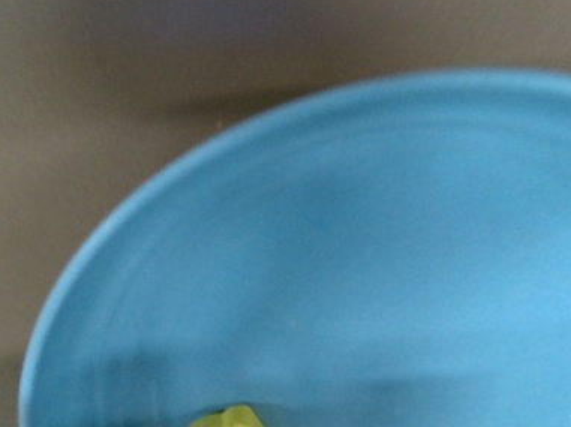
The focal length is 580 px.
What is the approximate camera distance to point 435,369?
0.501 feet

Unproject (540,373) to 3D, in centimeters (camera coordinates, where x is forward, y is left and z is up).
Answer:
(15.4, -6.8, -4.3)

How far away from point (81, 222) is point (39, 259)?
0.051 ft

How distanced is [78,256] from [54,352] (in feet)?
0.092

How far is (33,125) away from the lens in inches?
5.02

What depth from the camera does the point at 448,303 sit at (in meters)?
0.145

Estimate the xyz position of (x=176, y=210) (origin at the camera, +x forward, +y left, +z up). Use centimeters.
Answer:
(12.3, 2.3, 0.0)

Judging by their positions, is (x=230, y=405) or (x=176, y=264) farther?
(x=230, y=405)

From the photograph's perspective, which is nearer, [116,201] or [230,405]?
[116,201]

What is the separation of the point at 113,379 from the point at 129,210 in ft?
0.182

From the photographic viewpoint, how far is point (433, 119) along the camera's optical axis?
12.1cm

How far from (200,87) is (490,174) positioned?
6.6 cm

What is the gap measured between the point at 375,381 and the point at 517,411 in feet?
0.138

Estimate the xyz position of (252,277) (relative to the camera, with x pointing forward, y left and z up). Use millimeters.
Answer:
(140, 8, -16)

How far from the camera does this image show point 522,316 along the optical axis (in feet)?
0.481

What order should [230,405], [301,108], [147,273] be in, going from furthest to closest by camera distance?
[230,405] → [147,273] → [301,108]

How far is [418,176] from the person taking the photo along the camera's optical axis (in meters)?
0.131

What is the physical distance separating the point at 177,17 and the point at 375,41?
0.040m

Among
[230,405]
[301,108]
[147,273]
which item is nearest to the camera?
[301,108]

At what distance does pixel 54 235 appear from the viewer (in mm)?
138

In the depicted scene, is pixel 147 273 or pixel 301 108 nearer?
pixel 301 108

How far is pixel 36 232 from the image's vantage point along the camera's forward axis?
0.451ft

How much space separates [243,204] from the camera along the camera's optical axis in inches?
5.11
